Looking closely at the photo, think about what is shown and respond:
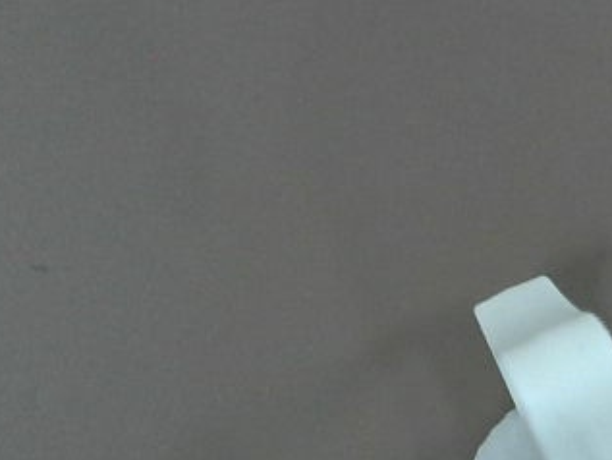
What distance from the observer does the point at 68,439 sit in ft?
0.76

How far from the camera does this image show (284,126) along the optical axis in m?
0.22

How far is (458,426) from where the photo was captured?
22.0 cm

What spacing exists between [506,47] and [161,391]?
119 mm

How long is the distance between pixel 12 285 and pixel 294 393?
7.4 centimetres

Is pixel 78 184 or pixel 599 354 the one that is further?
pixel 78 184

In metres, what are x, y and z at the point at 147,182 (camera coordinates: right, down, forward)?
(-0.038, -0.012, 0.225)

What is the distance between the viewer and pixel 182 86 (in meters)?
0.22

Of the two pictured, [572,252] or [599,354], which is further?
[572,252]

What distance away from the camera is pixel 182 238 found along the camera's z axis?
225mm

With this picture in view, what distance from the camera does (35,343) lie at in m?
0.23

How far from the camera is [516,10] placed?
0.699 feet

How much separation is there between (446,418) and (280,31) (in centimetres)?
10.3

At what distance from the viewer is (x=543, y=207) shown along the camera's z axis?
0.21 m

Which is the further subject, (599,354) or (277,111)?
(277,111)

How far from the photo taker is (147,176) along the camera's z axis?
0.737 feet

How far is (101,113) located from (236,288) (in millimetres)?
54

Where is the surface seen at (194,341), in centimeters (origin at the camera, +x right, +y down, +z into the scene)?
(-2.7, 2.7, 22.6)

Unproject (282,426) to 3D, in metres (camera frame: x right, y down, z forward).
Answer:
(-0.005, 0.048, 0.225)
